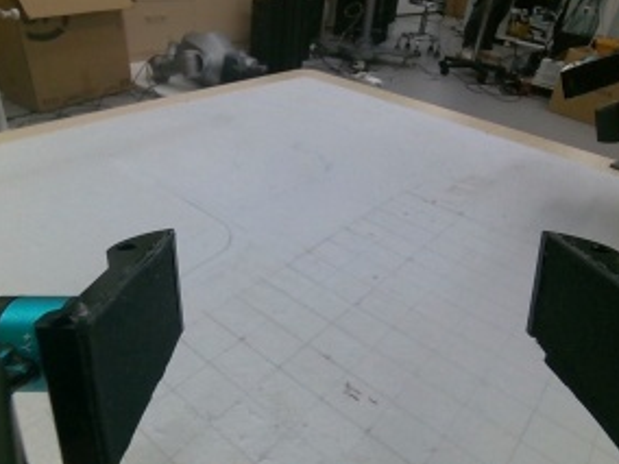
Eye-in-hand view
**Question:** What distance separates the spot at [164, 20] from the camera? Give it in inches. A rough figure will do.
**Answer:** Approximately 108 in.

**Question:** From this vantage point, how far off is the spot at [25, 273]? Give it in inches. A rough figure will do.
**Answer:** Approximately 10 in.

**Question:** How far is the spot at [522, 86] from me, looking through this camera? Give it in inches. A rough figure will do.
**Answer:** Approximately 129 in.

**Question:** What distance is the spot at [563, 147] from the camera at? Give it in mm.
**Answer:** Approximately 542 mm.

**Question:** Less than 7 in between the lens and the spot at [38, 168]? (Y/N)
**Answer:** N.

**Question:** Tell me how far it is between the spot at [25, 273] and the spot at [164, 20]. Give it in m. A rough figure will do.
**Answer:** Approximately 2.88 m.

